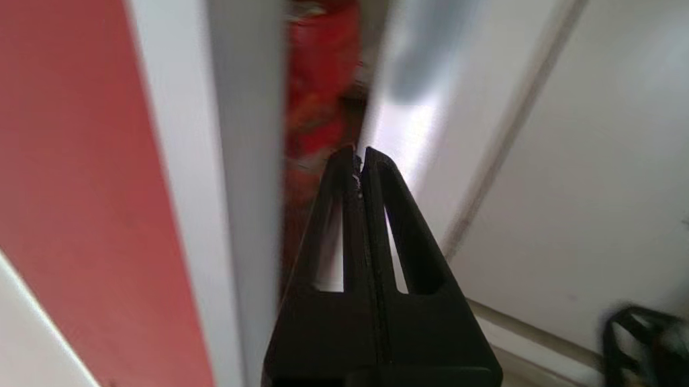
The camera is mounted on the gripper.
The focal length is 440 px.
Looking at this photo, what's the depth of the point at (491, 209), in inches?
about 42.4 inches

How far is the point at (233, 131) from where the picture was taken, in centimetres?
about 13.8 centimetres

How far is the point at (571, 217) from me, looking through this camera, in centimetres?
about 103.8 centimetres

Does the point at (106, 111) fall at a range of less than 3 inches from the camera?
nope

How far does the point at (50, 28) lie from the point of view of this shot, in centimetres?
about 12.3 centimetres

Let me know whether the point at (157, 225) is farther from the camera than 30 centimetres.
nope

